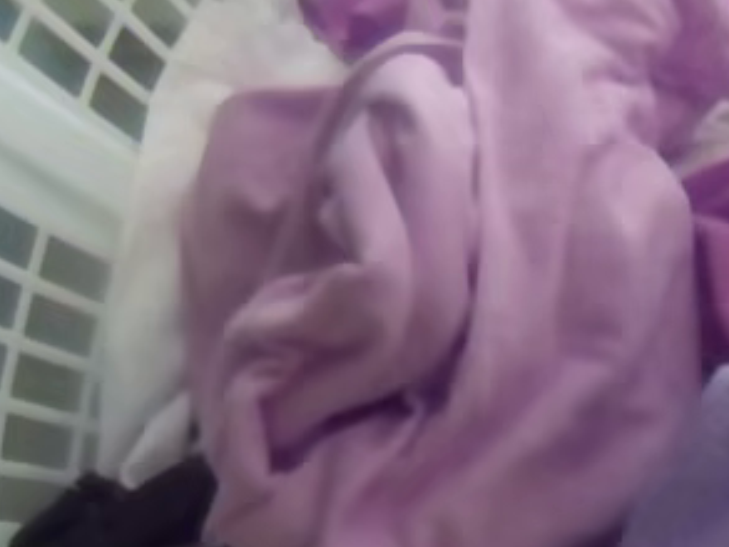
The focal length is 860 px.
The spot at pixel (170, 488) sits 9.3 in from the camera.
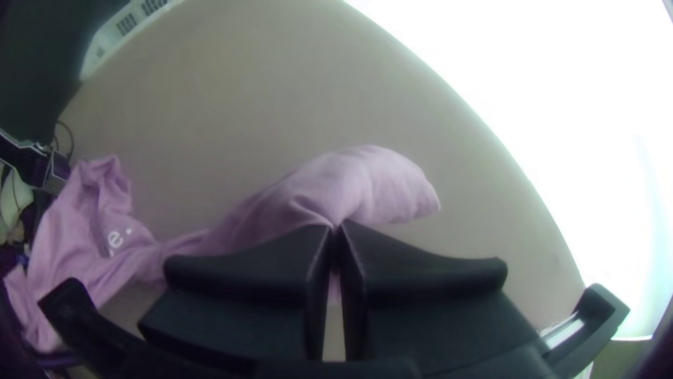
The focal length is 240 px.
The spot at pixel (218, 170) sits 10.3 in from the camera.
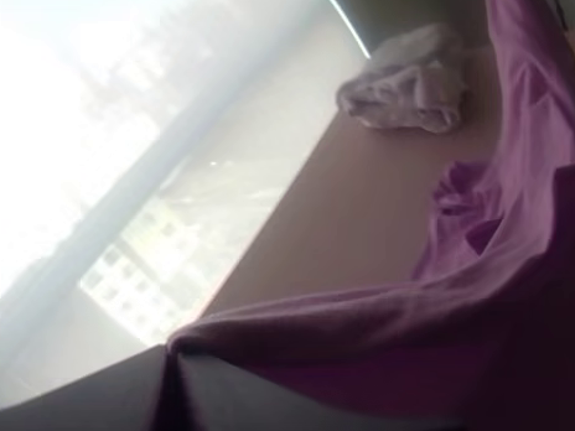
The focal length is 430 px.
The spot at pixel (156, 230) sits 31.6 in from the camera.
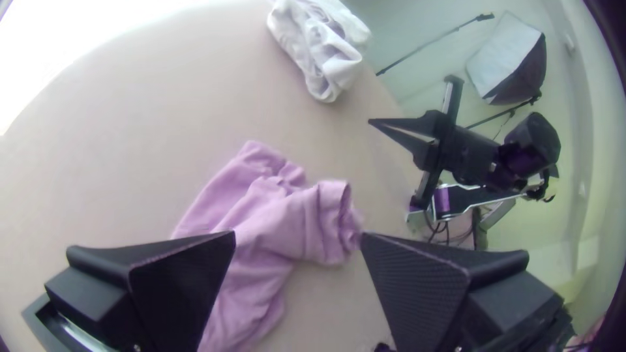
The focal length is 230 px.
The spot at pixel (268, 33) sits 14.7 in from the camera.
